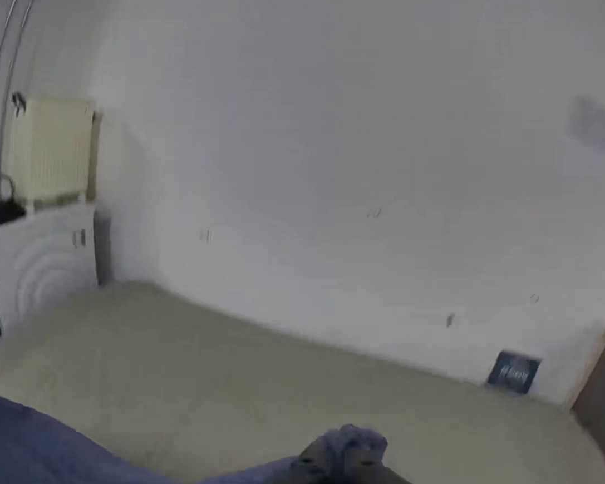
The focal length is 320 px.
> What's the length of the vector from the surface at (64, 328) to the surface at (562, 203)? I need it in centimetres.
172.9
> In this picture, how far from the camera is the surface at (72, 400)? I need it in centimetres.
60.2
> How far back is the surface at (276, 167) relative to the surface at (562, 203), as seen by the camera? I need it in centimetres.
32.5
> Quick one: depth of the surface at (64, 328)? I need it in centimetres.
89.8
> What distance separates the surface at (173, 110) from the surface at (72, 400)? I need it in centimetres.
113.4
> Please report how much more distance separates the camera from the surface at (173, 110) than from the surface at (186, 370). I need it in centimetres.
42.0
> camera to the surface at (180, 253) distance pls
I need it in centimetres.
132.5
